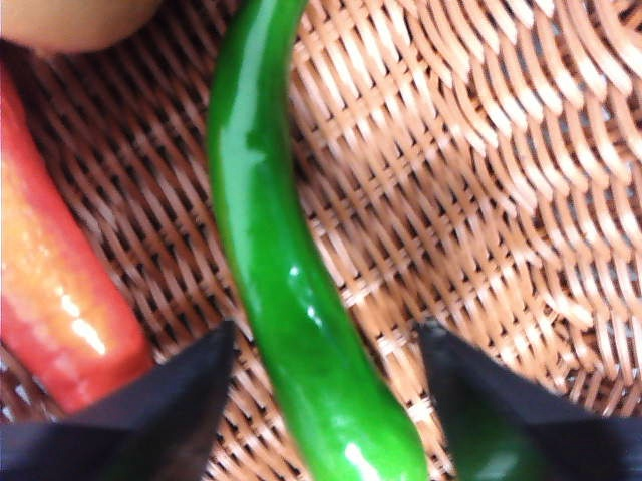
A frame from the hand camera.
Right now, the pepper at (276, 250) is four centimetres from the gripper tips.
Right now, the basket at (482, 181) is six centimetres from the gripper tips.
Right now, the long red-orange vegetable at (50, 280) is seven centimetres from the gripper tips.
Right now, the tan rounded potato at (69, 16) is ten centimetres from the gripper tips.
